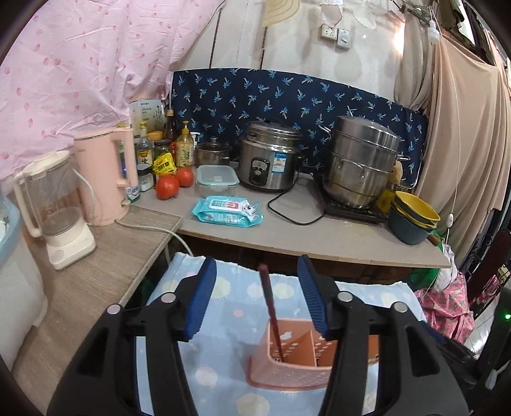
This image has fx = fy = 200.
(1) In pixel coordinates, is x of the pink kettle minus x of the rice cooker negative or positive?
(A) positive (B) negative
Solution: B
(2) If this photo were printed on thin paper and viewed from the front, which side would the pink kettle be on, right or left?
(A) left (B) right
Solution: A
(3) With only the camera's flash lighting them and equally reflective surfaces, which should I tell someone will look dimmer, the pink kettle or the rice cooker?
(A) the rice cooker (B) the pink kettle
Solution: A
(4) Would the rice cooker lead if the pink kettle and the rice cooker got reeled in toward the camera together?
(A) no (B) yes
Solution: A
